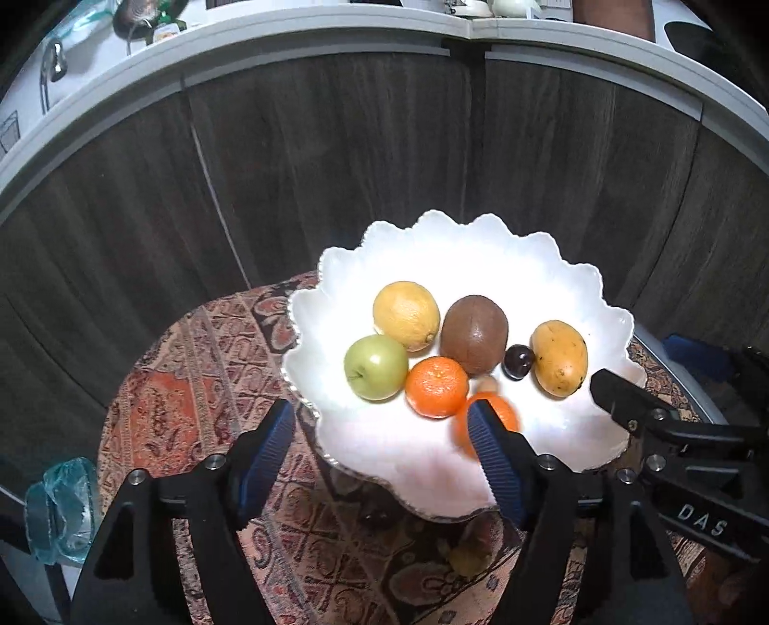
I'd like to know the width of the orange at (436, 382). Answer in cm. 4.6 centimeters.
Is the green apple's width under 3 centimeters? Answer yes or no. No.
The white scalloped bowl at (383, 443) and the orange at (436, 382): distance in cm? 5.6 centimeters.
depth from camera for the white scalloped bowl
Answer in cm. 19.2 centimeters.
